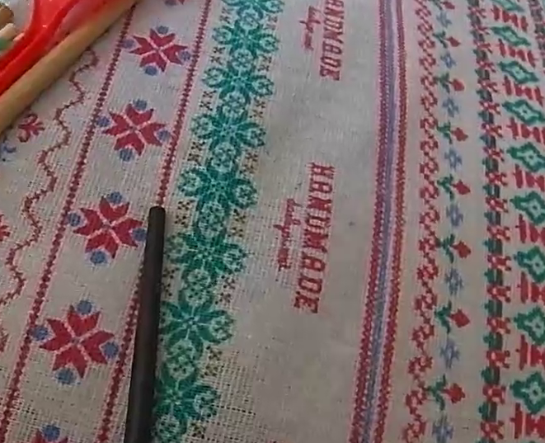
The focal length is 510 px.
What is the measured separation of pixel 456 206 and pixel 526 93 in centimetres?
5.8

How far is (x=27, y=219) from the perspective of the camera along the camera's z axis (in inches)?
5.02

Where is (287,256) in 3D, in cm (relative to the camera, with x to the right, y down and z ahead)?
(0.3, 0.8, 13.8)

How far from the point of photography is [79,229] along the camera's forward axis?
0.13m

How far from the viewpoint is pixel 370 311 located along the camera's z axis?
138mm

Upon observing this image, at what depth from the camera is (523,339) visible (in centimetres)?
14.6

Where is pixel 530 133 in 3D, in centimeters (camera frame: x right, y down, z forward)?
(8.1, -2.9, 17.6)

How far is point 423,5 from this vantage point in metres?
0.19

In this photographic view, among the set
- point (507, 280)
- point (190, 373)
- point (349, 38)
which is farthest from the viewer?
point (349, 38)

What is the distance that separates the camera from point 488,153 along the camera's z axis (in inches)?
6.61

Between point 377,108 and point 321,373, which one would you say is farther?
point 377,108

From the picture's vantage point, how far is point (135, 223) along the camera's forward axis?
133mm

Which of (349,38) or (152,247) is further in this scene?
(349,38)

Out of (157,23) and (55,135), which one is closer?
(55,135)

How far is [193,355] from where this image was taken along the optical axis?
124 millimetres

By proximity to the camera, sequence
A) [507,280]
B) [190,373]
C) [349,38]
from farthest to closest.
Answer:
[349,38] > [507,280] > [190,373]

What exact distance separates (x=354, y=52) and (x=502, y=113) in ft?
0.16

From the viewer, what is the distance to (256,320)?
0.13 m

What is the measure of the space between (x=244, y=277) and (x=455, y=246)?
0.187ft

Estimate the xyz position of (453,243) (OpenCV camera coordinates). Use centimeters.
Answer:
(4.7, 0.4, 15.2)

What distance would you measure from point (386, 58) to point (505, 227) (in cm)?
5.8
